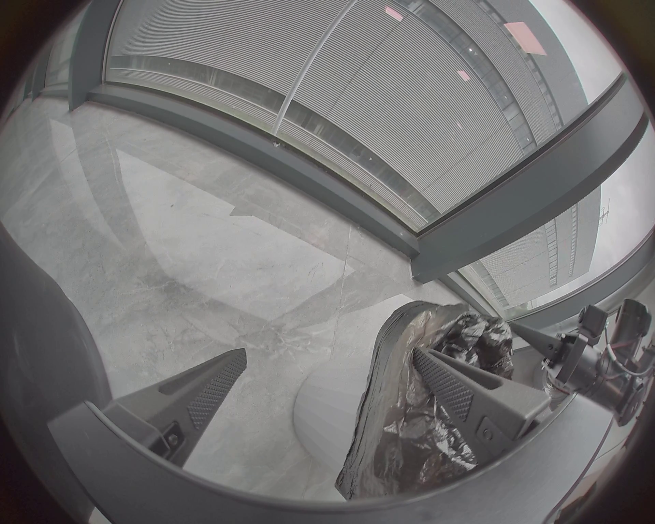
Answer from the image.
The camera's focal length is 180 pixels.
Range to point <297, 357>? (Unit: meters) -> 0.268
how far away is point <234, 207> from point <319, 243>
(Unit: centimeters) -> 19.8
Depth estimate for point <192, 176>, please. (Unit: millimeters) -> 294
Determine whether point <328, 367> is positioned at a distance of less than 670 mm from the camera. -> yes
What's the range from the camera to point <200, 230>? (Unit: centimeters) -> 26.6
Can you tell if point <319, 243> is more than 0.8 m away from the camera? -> no
